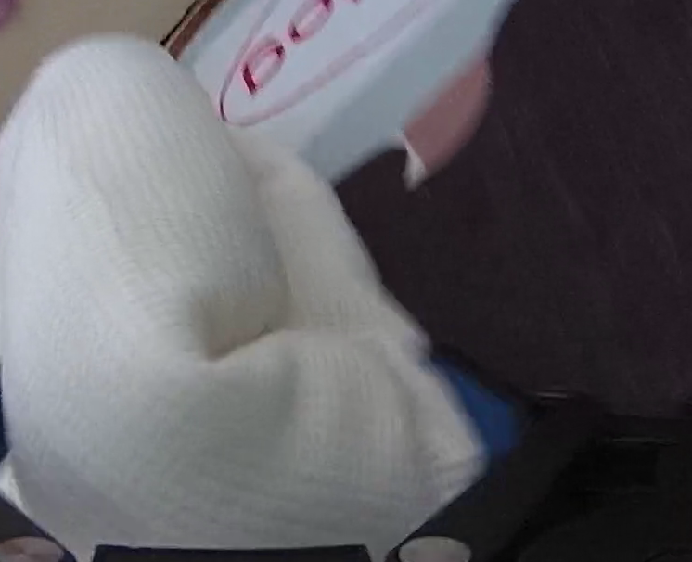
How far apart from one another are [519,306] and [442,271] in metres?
0.029

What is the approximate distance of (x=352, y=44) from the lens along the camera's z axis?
0.271 m

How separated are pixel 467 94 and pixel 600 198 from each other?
2.65 inches

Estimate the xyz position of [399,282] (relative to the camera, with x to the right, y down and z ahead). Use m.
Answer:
(0.016, 0.001, 0.209)

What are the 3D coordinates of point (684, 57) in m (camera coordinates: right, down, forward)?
(0.098, -0.058, 0.169)

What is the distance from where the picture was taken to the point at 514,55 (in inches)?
8.33

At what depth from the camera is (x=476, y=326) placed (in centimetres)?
18.5

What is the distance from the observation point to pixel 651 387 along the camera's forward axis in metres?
0.146

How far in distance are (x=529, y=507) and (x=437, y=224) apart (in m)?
0.143

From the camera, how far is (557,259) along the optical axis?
175 millimetres

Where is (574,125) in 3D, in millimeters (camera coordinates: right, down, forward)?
(67, -43, 187)

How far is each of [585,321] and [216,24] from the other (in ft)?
0.902

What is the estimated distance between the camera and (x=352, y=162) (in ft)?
0.798

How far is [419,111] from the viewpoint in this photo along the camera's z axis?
0.758 ft

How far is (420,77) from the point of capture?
0.780ft

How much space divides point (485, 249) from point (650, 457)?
0.114m

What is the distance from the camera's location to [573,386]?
0.523ft

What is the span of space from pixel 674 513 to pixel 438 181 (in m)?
0.160
